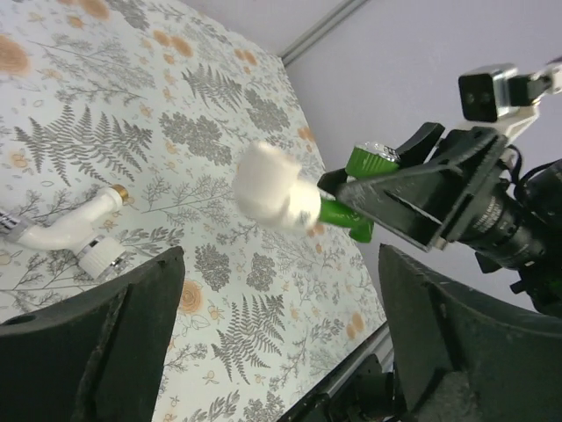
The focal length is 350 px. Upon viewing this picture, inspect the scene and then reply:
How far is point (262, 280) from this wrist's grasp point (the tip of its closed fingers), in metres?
0.37

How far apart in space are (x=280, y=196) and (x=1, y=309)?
24.0 centimetres

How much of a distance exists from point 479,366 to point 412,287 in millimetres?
38

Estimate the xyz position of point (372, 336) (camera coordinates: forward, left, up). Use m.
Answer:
(0.699, -0.176, -0.253)

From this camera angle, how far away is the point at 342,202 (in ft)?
0.83

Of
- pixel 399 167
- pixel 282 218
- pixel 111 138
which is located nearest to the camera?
pixel 282 218

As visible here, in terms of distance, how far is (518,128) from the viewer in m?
0.27

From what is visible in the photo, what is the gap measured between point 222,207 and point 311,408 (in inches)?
12.20

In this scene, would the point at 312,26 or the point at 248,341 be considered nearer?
the point at 248,341

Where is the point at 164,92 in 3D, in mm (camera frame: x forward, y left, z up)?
(504, 179, 175)

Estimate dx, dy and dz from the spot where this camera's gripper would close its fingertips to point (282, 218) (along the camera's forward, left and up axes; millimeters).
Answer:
(69, 0, 16)

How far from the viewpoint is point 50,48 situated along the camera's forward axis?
38.8 cm

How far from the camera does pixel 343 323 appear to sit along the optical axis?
2.060 ft

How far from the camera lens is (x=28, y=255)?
29.2cm

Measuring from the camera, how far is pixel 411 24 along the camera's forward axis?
30.21 inches

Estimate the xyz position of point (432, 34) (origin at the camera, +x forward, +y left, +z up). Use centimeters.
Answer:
(74.6, -32.0, 38.8)

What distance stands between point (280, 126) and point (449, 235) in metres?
0.54

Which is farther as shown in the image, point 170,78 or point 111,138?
point 170,78

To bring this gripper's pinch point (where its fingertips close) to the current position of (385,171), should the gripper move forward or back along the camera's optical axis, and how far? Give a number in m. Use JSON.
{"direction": "forward", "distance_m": 0.114}

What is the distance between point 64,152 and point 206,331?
0.811ft

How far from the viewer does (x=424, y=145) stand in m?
0.30

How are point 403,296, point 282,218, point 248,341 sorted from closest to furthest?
point 403,296, point 282,218, point 248,341

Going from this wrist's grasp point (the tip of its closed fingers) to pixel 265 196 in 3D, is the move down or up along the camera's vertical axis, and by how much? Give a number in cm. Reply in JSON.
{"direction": "up", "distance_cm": 2.9}

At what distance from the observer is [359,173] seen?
267mm

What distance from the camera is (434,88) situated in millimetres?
752

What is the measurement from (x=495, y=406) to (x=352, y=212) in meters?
0.20

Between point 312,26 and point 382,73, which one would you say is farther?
point 312,26
